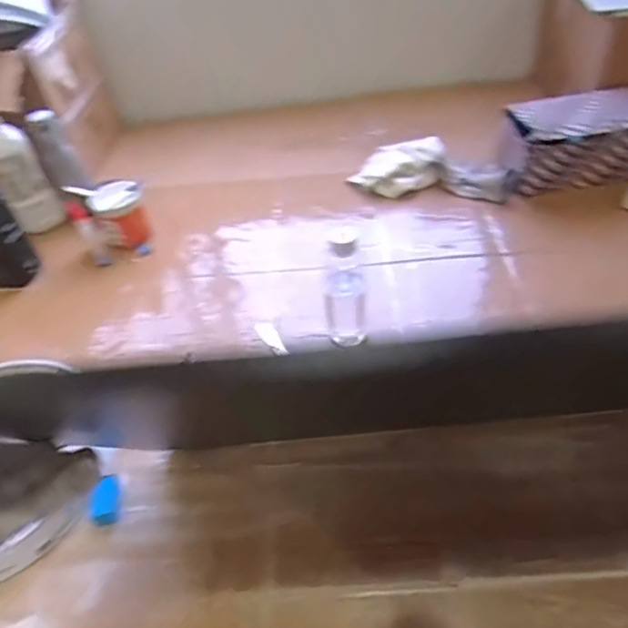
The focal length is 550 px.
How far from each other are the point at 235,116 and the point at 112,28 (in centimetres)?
105.4

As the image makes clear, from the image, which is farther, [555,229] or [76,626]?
[555,229]

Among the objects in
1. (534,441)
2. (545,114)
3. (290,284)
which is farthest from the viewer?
(545,114)

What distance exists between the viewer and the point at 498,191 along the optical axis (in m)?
1.03

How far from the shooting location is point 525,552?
0.56 m

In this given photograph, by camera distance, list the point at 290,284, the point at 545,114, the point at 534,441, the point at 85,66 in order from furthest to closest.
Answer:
the point at 85,66, the point at 545,114, the point at 290,284, the point at 534,441

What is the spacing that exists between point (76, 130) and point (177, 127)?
23.4 cm

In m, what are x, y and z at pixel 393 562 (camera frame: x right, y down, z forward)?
(0.084, 0.263, 0.577)

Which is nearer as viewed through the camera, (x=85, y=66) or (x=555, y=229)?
(x=555, y=229)

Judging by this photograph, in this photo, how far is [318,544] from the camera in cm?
59.3

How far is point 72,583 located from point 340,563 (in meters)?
0.29

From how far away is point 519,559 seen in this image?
55.7 centimetres

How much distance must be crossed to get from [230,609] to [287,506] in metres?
0.12

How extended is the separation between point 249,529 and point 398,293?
43.1 cm

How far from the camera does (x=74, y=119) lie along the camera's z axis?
3.886ft

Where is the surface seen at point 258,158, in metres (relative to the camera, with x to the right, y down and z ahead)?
(-0.135, -0.374, 1.318)

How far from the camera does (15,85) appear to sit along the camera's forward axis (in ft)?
3.28

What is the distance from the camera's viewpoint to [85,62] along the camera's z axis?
122.2cm

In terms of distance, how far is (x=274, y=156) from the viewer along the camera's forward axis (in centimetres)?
130.9

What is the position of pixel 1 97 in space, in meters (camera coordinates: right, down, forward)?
(-0.574, -0.397, 1.004)

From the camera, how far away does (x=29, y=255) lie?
0.98 metres

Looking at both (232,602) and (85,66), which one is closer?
(232,602)

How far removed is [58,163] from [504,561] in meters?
1.02
